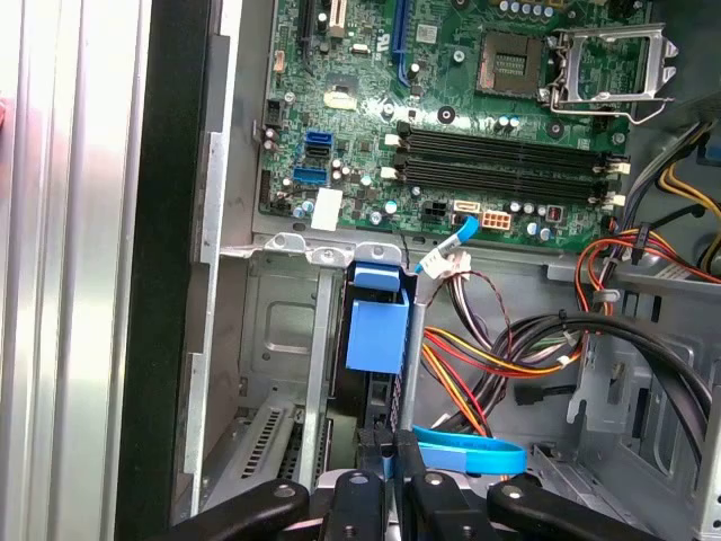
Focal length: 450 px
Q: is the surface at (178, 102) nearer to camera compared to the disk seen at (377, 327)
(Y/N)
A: Y.
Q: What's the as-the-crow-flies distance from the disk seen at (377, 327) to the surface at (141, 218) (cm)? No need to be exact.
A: Approximately 9 centimeters.
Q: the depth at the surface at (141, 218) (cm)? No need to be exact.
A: Approximately 14 centimeters.
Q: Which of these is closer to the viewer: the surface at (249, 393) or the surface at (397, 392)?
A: The surface at (397, 392).
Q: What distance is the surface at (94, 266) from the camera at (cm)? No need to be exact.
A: Approximately 32 centimeters.
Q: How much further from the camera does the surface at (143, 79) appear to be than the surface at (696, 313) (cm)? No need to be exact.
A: Approximately 9 centimeters.
